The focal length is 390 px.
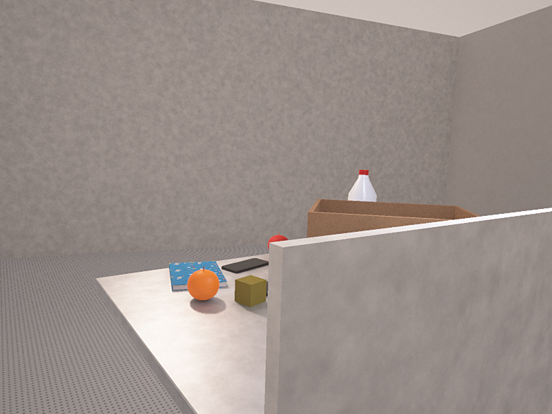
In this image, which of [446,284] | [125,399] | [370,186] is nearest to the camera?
[446,284]

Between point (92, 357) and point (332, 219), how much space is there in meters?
1.535

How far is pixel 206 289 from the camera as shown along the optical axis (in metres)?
0.898

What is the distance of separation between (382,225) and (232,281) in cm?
43.9

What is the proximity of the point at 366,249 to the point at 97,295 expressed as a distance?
8.678 feet

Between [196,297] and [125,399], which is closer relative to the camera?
[196,297]

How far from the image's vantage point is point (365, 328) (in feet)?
1.309

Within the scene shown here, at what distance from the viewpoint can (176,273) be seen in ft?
3.539

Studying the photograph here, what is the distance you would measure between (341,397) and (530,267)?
0.415 metres

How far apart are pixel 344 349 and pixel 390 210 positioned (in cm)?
81.6

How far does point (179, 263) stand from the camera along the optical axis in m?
1.173

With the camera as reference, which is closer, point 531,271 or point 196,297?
point 531,271

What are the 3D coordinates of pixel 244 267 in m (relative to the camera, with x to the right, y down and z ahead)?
(-0.095, 0.183, 1.181)

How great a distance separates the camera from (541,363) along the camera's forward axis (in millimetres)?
695

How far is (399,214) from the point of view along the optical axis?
114.0 centimetres

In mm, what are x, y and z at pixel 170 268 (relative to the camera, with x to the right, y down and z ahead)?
(-303, 178, 1122)

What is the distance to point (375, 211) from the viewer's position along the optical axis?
1152 millimetres

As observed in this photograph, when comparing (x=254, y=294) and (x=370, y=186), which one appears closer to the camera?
(x=254, y=294)

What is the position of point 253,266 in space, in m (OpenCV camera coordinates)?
(-0.069, 0.182, 1.193)

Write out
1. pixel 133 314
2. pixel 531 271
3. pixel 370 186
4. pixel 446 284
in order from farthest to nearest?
pixel 370 186
pixel 133 314
pixel 531 271
pixel 446 284

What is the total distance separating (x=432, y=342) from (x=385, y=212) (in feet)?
2.295

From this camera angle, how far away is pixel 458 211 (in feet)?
3.508

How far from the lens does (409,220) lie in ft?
2.814
